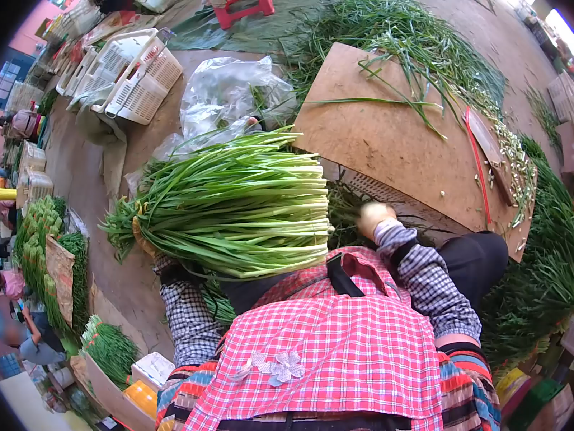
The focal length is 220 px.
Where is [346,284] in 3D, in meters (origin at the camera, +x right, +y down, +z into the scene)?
(0.087, 0.101, 0.306)

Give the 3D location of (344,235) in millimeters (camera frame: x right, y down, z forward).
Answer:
(182, 61, 678)

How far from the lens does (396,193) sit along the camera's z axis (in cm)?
54.1

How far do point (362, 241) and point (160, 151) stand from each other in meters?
0.921

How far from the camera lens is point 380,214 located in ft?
1.396

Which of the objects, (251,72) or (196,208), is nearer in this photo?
(196,208)

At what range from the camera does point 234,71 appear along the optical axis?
809 mm

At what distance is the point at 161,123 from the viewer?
995mm

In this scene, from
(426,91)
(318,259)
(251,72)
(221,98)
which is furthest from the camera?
(221,98)

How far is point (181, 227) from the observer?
35.4cm

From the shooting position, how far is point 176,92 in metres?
0.980

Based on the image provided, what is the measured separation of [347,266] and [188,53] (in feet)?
4.784

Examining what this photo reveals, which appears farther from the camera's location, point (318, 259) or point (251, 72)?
point (251, 72)

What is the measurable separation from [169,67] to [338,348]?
1335mm

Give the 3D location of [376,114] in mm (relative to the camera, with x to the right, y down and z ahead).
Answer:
(202, -233, 436)

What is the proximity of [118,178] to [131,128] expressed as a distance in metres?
0.304

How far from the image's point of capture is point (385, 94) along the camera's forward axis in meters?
0.430

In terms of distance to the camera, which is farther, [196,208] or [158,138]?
[158,138]

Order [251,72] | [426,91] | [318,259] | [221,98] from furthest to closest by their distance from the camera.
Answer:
[221,98] > [251,72] > [426,91] > [318,259]

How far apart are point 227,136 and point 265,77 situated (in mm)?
296

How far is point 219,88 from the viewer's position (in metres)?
0.919

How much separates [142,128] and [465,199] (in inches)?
58.31

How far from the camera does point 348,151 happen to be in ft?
1.464
